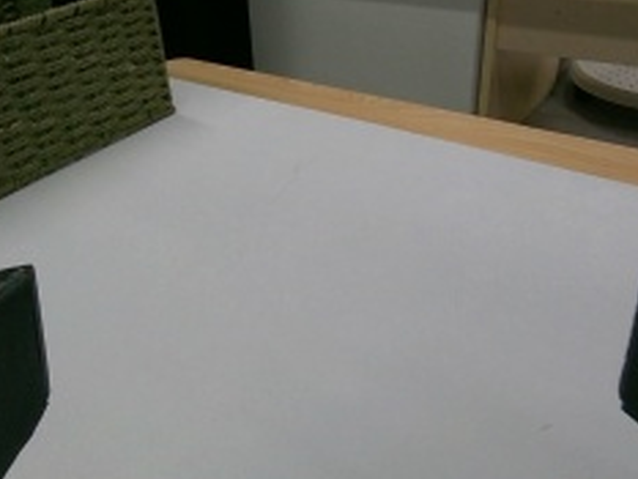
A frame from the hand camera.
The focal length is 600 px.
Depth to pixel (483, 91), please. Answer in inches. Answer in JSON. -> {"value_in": 61.3}
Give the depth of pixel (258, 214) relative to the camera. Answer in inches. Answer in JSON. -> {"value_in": 16.1}
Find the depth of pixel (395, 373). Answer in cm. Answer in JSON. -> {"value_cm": 28.7}
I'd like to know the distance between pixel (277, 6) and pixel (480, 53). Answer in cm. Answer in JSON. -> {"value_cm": 61.0}
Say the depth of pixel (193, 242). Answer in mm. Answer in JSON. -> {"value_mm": 387}
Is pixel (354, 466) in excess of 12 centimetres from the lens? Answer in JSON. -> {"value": true}
